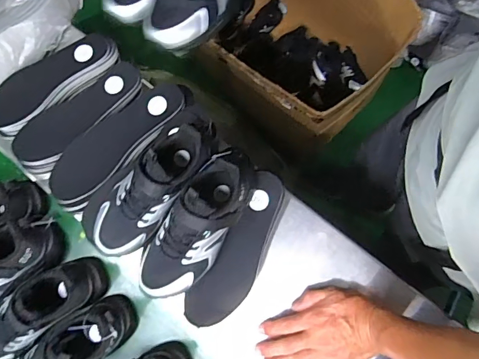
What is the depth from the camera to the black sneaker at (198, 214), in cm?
52.3
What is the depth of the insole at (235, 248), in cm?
57.7
